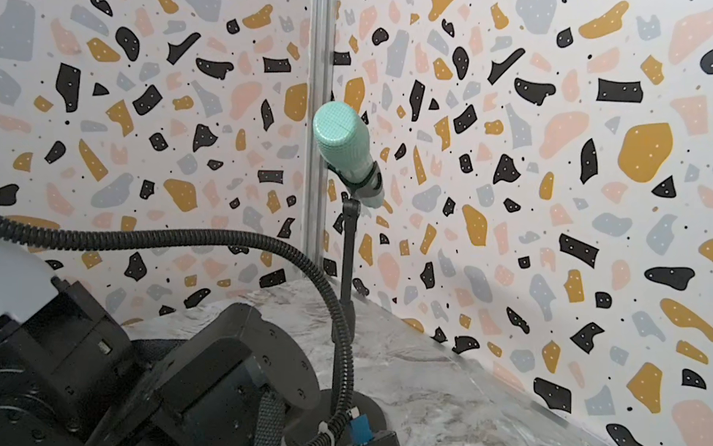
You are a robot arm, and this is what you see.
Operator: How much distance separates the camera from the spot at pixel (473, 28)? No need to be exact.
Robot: 68 cm
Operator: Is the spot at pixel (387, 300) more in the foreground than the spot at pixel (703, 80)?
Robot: nope
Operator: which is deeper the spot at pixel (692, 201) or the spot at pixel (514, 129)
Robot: the spot at pixel (514, 129)
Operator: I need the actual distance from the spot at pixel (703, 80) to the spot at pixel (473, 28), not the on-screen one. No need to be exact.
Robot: 30 cm
